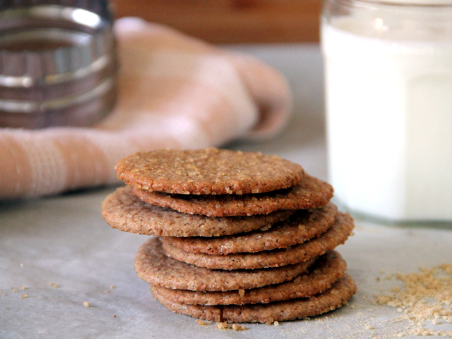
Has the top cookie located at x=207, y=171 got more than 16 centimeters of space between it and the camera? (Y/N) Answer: Y.
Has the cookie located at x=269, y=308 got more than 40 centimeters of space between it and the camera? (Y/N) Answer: N.
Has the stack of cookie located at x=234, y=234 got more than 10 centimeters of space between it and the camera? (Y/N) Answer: Y.
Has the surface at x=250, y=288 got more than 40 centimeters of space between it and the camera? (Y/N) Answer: N.
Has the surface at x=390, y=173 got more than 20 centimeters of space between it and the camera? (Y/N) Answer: Y.
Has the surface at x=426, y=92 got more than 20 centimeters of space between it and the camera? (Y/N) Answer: Y.
